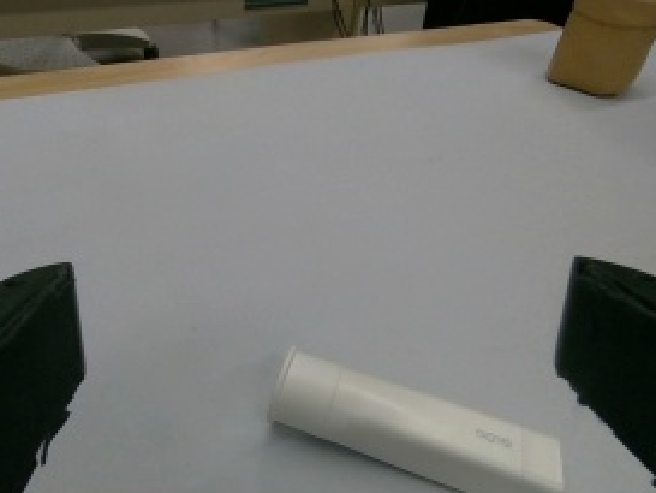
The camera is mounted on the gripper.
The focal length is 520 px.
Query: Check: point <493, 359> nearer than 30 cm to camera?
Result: yes
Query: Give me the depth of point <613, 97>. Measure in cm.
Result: Estimated at 46.5 cm.
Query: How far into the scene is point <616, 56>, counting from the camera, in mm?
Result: Around 436 mm.
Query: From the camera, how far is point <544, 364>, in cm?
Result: Estimated at 21.7 cm.
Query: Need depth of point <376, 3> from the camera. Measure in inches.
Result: It's 63.0 in away.
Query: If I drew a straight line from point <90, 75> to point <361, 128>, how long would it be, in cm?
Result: Around 24.5 cm, point to point.
